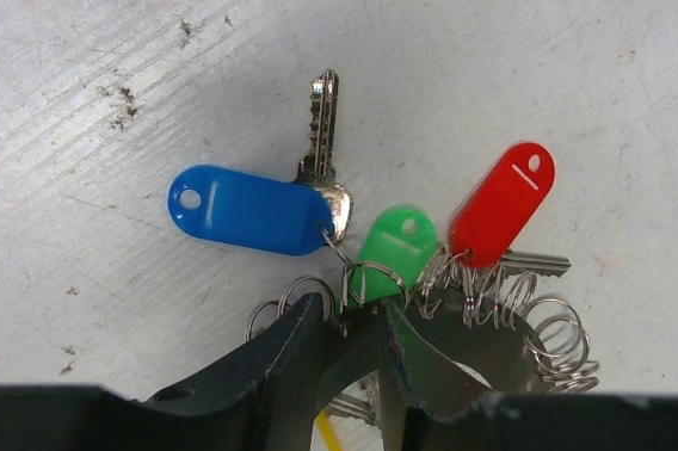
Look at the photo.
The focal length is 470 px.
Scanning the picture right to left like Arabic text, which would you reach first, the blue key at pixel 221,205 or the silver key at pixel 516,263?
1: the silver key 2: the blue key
1: the silver key
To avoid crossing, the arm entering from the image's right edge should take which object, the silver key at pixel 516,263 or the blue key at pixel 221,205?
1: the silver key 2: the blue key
1: the silver key
